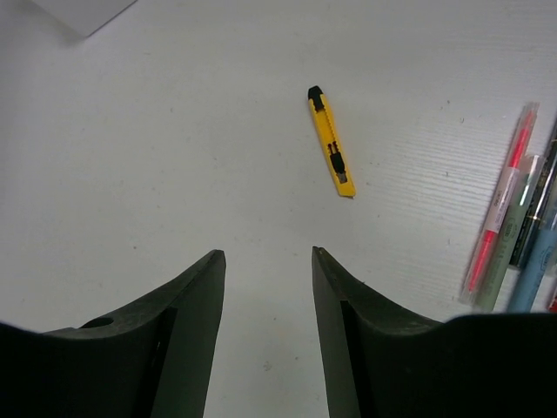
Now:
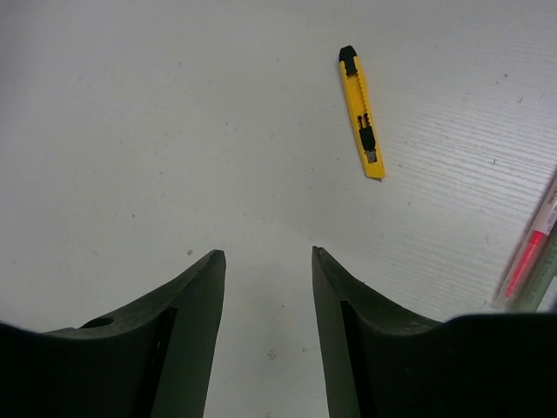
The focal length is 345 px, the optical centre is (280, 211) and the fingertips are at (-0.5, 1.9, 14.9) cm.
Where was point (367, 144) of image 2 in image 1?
[337, 167]
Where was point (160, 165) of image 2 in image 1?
[158, 199]
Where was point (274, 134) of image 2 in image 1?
[257, 165]
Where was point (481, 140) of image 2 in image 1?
[434, 157]
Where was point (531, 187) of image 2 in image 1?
[480, 193]
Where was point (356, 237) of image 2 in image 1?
[335, 249]
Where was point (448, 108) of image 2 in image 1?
[404, 132]
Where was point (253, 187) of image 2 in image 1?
[242, 213]
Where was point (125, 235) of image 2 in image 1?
[127, 266]
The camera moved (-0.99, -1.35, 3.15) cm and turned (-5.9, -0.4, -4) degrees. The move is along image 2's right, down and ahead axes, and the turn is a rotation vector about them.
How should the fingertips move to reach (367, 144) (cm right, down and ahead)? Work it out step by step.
Match in image 1: (337, 167)
Lens distortion: small
Corrected for the turn = (337, 167) rotated by (5.9, 0.4, 4) degrees = (345, 135)
Disparity in x = 345 − 367 = -22 px
Pixels from centre = 345 − 280 = 65 px
Depth = (focal length × move right − pixels from centre × move ahead) ÷ disparity = (345 × (-0.99) − 65 × 3.15) ÷ (-22) = (-341.55 − 204.75) ÷ (-22) = -546.3 ÷ (-22) = 24.8 cm
Right of the camera = (x − centre x) × depth ÷ focal length = (367 − 280) × 24.8 ÷ 345 = 6.3 cm
Down from the camera = (y − centre y) × depth ÷ focal length = (144 − 211) × 24.8 ÷ 345 = -4.8 cm
From the fingertips = (right, down, depth) − fingertips = (6.3, -4.8, 24.8) − (-0.5, 1.9, 14.9) = (6.8, -6.7, 9.9) cm
If I closed now, would that point be between the fingertips? no
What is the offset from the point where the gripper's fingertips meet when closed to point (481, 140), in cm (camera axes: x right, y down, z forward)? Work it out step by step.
Match in image 1: (434, 157)
Lens distortion: small
Corrected for the turn = (434, 157) rotated by (5.9, 0.4, 4) degrees = (445, 131)
Disparity in x = 445 − 481 = -36 px
Pixels from centre = 445 − 280 = 165 px
Depth = (focal length × move right − pixels from centre × move ahead) ÷ disparity = (345 × (-0.99) − 165 × 3.15) ÷ (-36) = (-341.55 − 519.75) ÷ (-36) = -861.3 ÷ (-36) = 23.9 cm
Right of the camera ≈ 14.1 cm
Down from the camera ≈ -5.0 cm
From the fingertips = (right, down, depth) − fingertips = (14.1, -5.0, 23.9) − (-0.5, 1.9, 14.9) = (14.6, -6.9, 9.0) cm
If I closed now, would that point be between the fingertips? no
